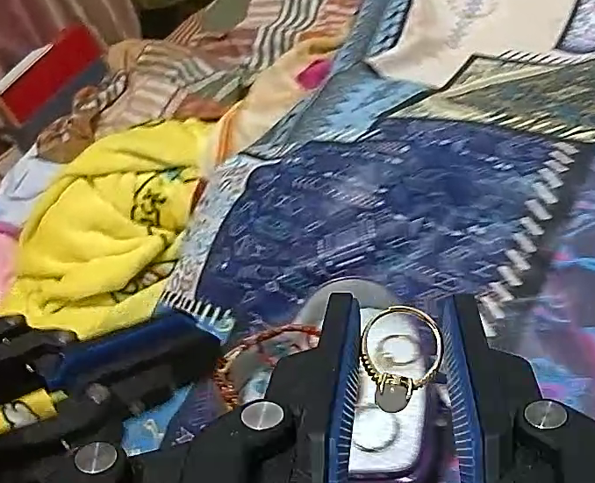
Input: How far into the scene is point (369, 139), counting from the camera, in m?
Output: Around 0.346 metres.
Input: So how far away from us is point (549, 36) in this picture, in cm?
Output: Around 46.2 centimetres.
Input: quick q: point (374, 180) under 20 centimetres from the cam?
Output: No.
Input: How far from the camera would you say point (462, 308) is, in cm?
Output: Around 11.1 centimetres.
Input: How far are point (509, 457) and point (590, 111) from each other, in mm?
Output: Around 298 millimetres.
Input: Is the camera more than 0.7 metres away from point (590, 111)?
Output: No.
